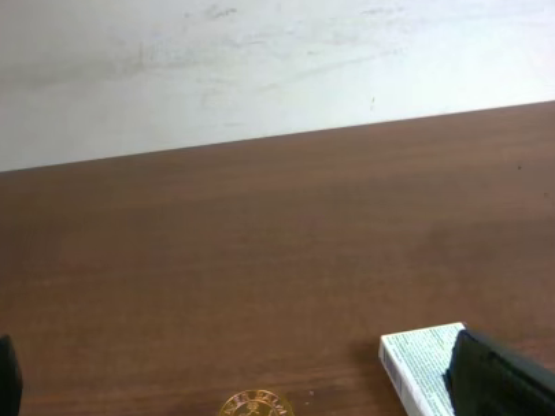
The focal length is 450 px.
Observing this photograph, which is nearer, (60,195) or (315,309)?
(315,309)

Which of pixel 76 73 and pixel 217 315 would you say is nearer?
pixel 217 315

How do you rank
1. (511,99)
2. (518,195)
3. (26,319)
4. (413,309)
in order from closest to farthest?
(413,309), (26,319), (518,195), (511,99)

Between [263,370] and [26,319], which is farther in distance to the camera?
[26,319]

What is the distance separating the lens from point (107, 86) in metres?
0.567

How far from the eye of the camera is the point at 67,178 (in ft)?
1.894

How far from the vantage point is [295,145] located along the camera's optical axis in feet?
1.910

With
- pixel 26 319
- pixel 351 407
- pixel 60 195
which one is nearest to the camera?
pixel 351 407

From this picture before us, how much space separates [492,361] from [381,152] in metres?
0.473

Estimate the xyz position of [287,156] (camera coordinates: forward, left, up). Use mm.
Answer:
(562, -11, 65)

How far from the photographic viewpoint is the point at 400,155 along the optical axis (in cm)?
53.2

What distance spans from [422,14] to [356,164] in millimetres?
204

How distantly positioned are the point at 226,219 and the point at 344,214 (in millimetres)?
117

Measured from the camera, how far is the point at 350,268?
371 millimetres

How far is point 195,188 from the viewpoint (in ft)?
1.694

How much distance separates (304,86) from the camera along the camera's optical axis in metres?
0.584

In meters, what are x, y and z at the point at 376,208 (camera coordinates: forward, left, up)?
(0.442, -0.094, 0.000)

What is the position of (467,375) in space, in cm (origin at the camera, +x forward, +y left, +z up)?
(9.2, -3.8, -3.3)

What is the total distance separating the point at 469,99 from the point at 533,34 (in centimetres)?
10.1

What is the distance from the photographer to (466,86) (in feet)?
1.961

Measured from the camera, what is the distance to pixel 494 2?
54.5 centimetres

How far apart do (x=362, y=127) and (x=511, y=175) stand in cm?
20.2

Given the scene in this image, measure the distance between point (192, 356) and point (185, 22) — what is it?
40.4cm
